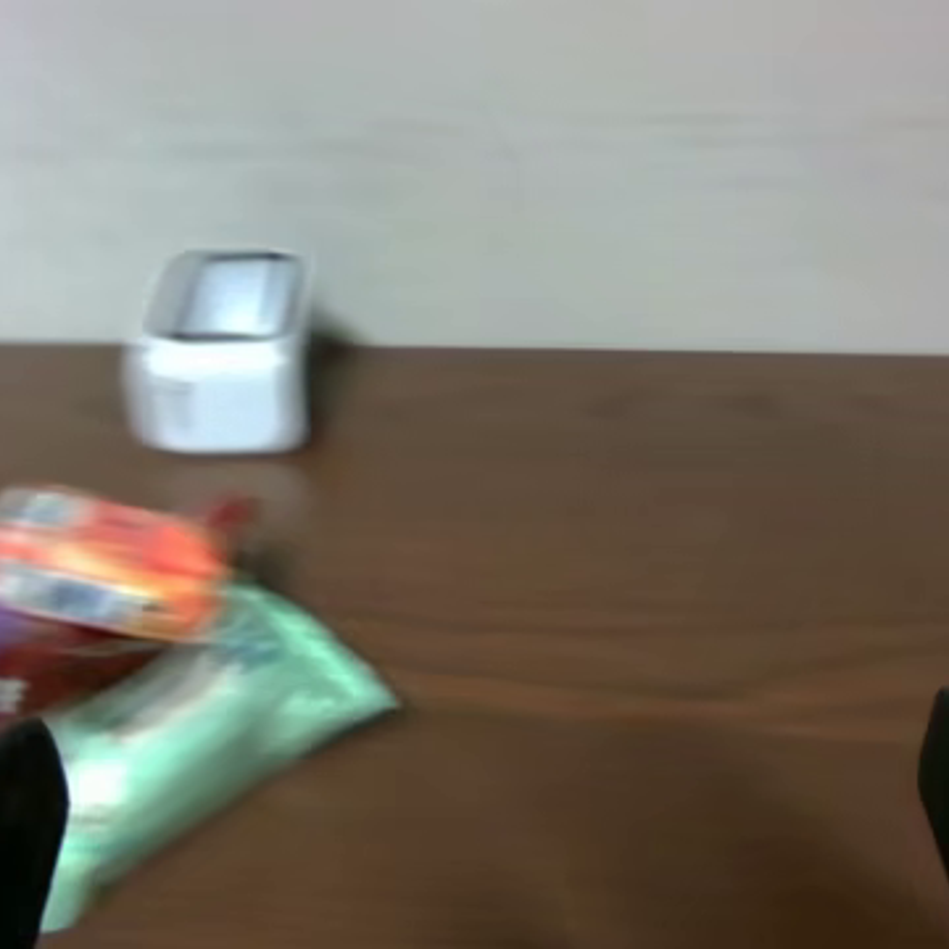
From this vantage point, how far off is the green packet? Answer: 27.2 cm
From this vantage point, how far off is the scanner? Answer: 46.4 cm
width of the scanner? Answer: 9.8 cm
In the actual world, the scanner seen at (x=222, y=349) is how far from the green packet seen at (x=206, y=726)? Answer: 24.7 cm
